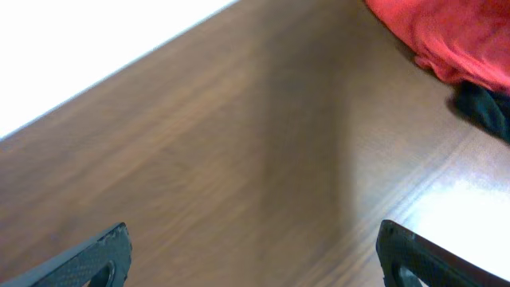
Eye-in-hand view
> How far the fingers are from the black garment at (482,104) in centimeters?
42.2 centimetres
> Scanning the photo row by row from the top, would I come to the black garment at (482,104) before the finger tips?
yes
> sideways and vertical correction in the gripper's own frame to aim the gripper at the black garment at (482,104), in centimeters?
31.7 centimetres to the right and 3.5 centimetres down
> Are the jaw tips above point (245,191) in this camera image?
no
